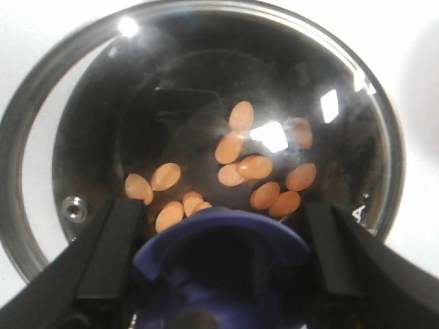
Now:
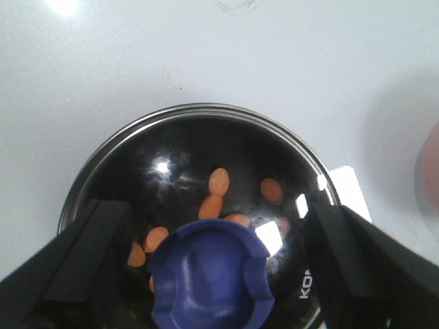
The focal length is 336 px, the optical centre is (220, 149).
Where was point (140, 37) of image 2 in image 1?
out of view
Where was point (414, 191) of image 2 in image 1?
out of view
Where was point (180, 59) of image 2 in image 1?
out of view
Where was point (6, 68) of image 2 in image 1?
out of view
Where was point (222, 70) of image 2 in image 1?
out of view
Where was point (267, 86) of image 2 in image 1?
[301, 3]
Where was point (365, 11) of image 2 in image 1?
out of view
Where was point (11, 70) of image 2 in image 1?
out of view
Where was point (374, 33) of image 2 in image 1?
out of view
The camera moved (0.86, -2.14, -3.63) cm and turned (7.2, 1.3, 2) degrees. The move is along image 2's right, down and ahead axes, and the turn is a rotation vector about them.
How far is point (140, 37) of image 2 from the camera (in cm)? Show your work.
Match in image 1: out of view, so can't triangulate
Estimated depth ≈ 28.0 cm
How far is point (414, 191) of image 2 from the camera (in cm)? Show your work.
Match in image 1: out of view, so can't triangulate
Estimated depth ≈ 31.2 cm
